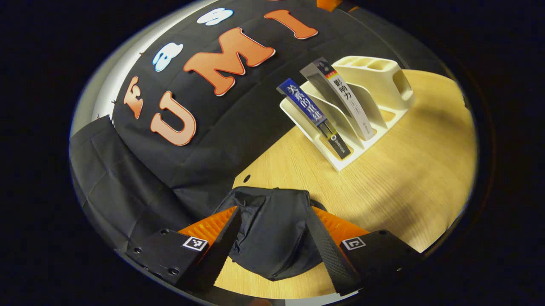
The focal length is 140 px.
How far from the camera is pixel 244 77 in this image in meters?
0.520

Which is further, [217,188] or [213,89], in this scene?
[217,188]

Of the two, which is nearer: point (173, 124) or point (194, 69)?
point (194, 69)

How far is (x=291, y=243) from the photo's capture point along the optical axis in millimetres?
194

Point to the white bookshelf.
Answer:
(383, 84)

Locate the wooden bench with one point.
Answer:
(405, 179)

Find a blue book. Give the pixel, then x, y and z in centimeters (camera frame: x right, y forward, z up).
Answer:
(313,117), at (8.4, 26.2, 9.1)

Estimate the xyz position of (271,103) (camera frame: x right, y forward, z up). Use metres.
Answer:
(-0.006, 0.622, 0.293)

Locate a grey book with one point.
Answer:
(347, 100)

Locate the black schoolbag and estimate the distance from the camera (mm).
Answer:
(272, 231), 253 mm

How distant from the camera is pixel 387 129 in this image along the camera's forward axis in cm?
23.9

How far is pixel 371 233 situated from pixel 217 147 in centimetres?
78.6

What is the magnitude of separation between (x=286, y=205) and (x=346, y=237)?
0.744 feet

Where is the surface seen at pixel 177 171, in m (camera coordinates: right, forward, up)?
(-0.655, 0.775, -0.126)

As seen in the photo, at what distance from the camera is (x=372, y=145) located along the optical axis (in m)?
0.257

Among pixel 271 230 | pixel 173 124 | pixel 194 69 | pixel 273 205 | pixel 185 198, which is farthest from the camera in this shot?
pixel 185 198

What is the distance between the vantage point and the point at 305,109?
253mm

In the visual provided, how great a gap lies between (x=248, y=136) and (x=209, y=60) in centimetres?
51.2

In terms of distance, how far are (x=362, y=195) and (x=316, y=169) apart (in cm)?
16.6

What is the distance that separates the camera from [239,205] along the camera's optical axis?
1.307 feet

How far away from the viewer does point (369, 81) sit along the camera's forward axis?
0.245 meters

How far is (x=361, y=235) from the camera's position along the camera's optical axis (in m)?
0.065
